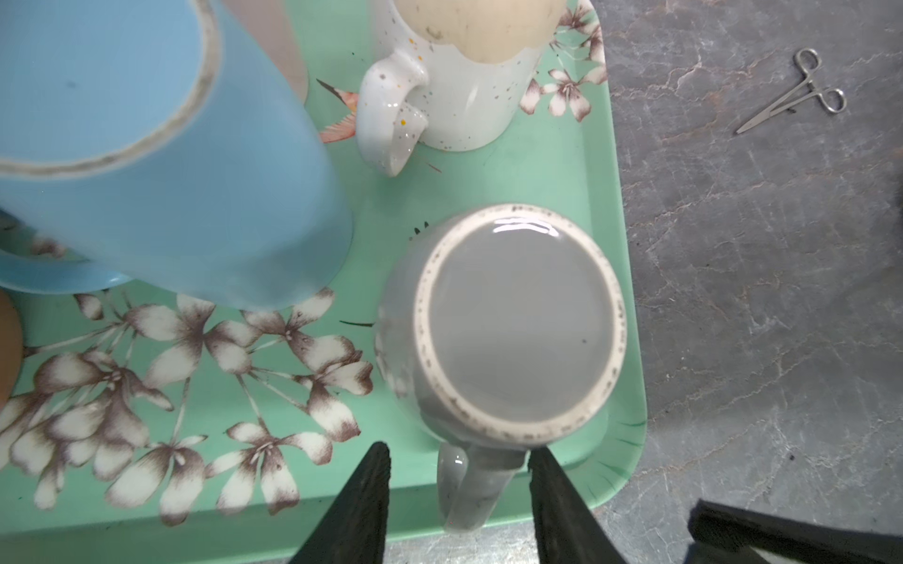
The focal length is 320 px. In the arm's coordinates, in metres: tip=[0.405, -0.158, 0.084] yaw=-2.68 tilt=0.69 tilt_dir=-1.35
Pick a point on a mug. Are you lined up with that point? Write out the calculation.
Mug: pixel (164, 161)
Spot straight below the gripper: (459, 460)
Error right in the image ≈ -0.066 m
Error up in the image ≈ 0.065 m
Image right, in the arm's axes = (cos(yaw), sin(yaw)) = (cos(-2.68), sin(-2.68)) = (-0.895, -0.445)
Image up, in the arm's axes = (-sin(yaw), cos(yaw)) = (0.445, -0.895)
Move = error right × image right + error up × image up = -0.066 × (-0.895, -0.445) + 0.065 × (0.445, -0.895) = (0.088, -0.029) m
New position = tip + move = (0.405, -0.158) + (0.088, -0.029) = (0.493, -0.187) m
Length of the move = √(0.088² + (-0.029)²) = 0.093 m
Lined up (within 0.02 m)? 0.093 ≥ 0.02, so no
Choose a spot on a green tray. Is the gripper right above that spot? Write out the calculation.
Green tray: pixel (550, 165)
Spot straight below the gripper: (459, 460)
Error right in the image ≈ 0.074 m
Error up in the image ≈ 0.137 m
Image right, in the arm's axes = (cos(yaw), sin(yaw)) = (cos(-2.68), sin(-2.68)) = (-0.895, -0.445)
Image up, in the arm's axes = (-sin(yaw), cos(yaw)) = (0.445, -0.895)
Move = error right × image right + error up × image up = 0.074 × (-0.895, -0.445) + 0.137 × (0.445, -0.895) = (-0.005, -0.156) m
New position = tip + move = (0.405, -0.158) + (-0.005, -0.156) = (0.400, -0.314) m
Length of the move = √((-0.005)² + (-0.156)²) = 0.156 m
Lined up (within 0.02 m)? 0.156 ≥ 0.02, so no
